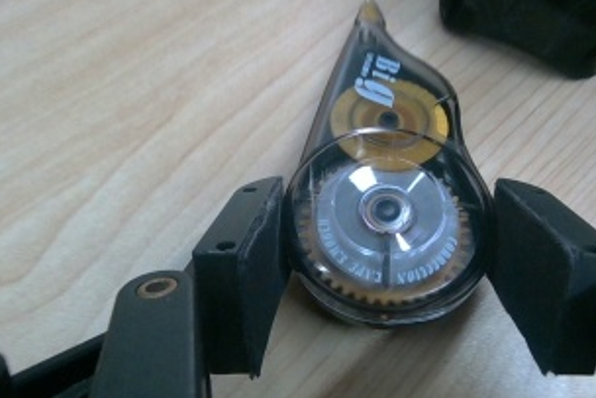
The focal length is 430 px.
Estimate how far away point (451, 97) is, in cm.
10.5
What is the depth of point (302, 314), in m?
0.106
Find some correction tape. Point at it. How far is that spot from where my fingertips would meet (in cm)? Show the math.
Where the fingertips would meet: at (387, 222), depth: about 11.2 cm
Correction tape: at (391, 212), depth: about 8.9 cm
Ahead = object depth - fingertip depth = 8.9 - 11.2 = -2.3 cm
Right of the fingertips: about -0.2 cm
Down from the fingertips: about -0.3 cm
Total distance = sqrt(ahead^2 + right^2 + down^2) = sqrt((-2.3)^2 + (-0.2)^2 + (-0.3)^2) = 2.3 cm
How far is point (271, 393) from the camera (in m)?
0.099
